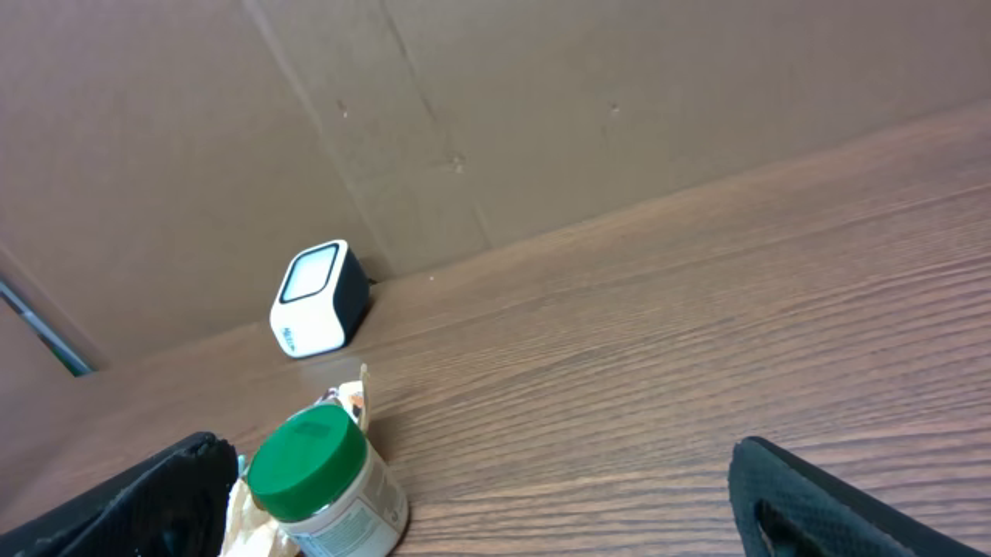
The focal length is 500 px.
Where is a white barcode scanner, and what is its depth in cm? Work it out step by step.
Position in the image: (321, 300)
Edge pixels: (271, 324), (365, 277)
Size in pixels = sqrt((365 - 271)^2 + (324 - 277)^2) = 105 px
Actual size ≈ 12.5 cm
Distance from the camera = focal length * actual size / size in pixels = 500 * 12.5 / 105 = 59.5 cm
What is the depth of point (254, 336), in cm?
72.2
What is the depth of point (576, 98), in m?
0.551
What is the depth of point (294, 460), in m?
0.284
